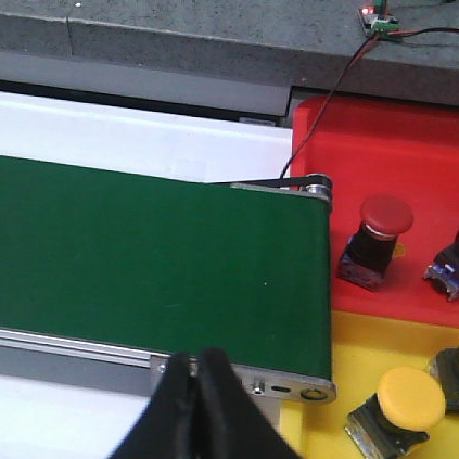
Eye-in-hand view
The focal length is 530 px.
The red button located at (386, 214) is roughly 1.4 inches across.
